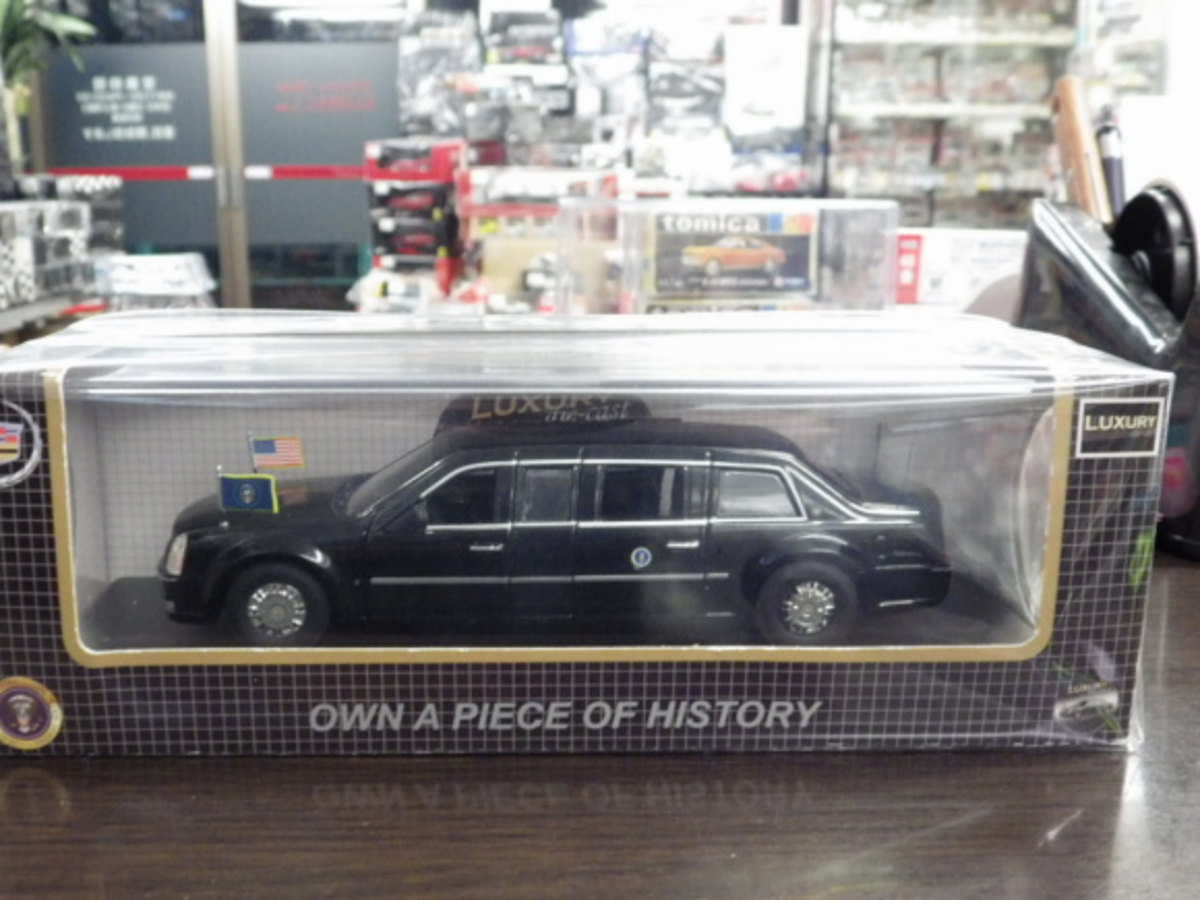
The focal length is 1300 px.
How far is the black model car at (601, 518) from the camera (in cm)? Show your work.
Opposite edges: (173, 528), (940, 528)
Real size ≈ 25.1 cm
Apparent size = 940 − 173 = 767 px
Distance = focal length × real size / apparent size = 1300 × 25.1 / 767 = 42.5 cm
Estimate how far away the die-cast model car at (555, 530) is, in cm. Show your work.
Opposite edges: (173, 530), (943, 535)
Real size ≈ 25.2 cm
Apparent size = √((943 − 173)² + (535 − 530)²) = 770 px
Distance = focal length × real size / apparent size = 1300 × 25.2 / 770 = 42.5 cm
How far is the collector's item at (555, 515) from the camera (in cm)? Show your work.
Opposite edges: (167, 540), (943, 540)
Real size ≈ 25.4 cm
Apparent size = 943 − 167 = 776 px
Distance = focal length × real size / apparent size = 1300 × 25.4 / 776 = 42.6 cm
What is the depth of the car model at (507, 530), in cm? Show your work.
Opposite edges: (171, 530), (942, 530)
Real size ≈ 25.2 cm
Apparent size = 942 − 171 = 771 px
Distance = focal length × real size / apparent size = 1300 × 25.2 / 771 = 42.5 cm
